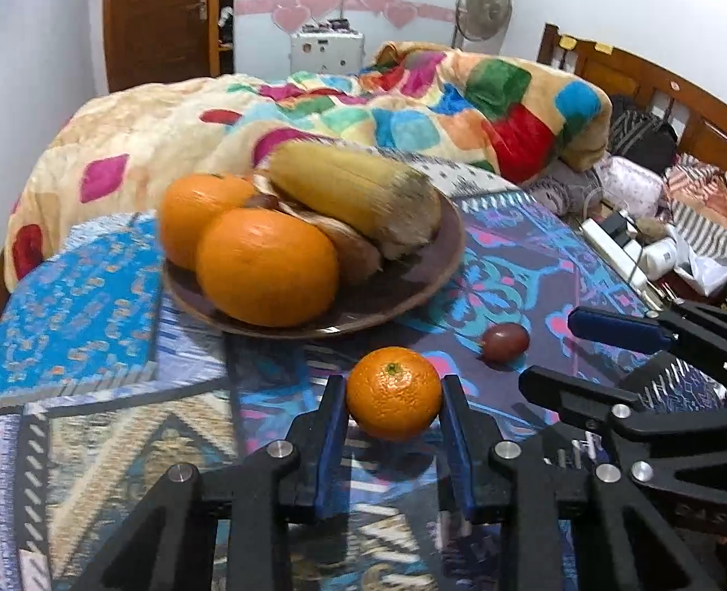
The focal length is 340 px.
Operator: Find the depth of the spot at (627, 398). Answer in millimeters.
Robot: 92
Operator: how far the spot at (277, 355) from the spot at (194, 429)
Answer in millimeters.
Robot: 55
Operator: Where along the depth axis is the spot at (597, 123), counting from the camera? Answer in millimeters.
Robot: 501
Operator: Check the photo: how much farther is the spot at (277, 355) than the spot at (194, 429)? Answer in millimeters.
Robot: 30
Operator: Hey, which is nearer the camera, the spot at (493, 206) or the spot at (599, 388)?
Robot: spot at (599, 388)
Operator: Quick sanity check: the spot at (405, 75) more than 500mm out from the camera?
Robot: Yes
